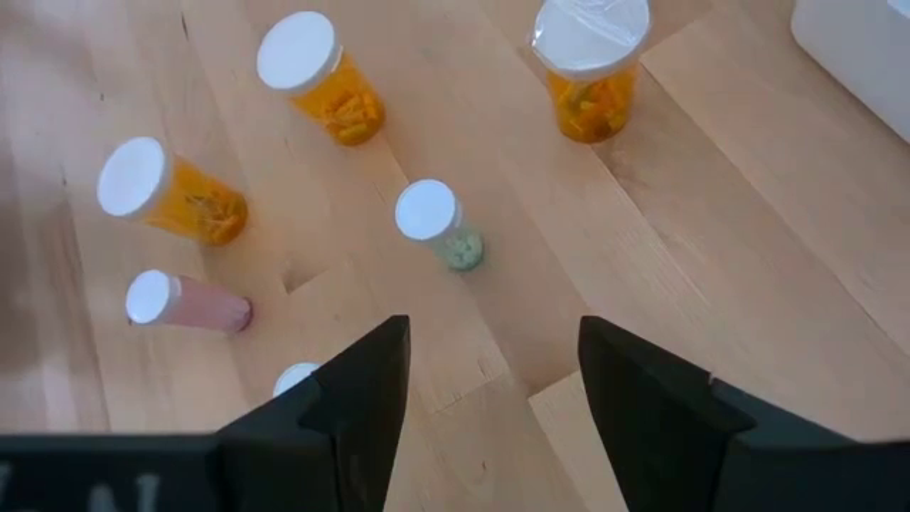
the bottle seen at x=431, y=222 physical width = 0.021 m.
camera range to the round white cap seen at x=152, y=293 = 0.219 m.
